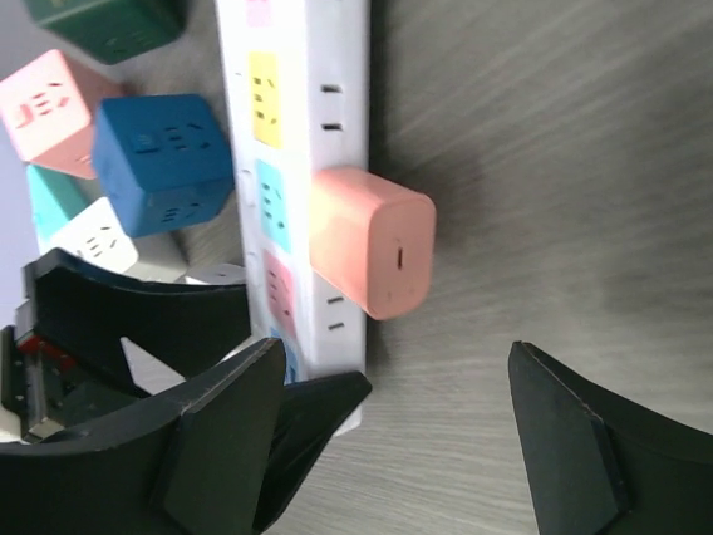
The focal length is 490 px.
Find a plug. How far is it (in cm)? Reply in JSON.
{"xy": [373, 240], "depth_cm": 15.5}
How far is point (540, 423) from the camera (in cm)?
11.5
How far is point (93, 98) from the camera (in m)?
0.340
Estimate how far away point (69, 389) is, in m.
0.190
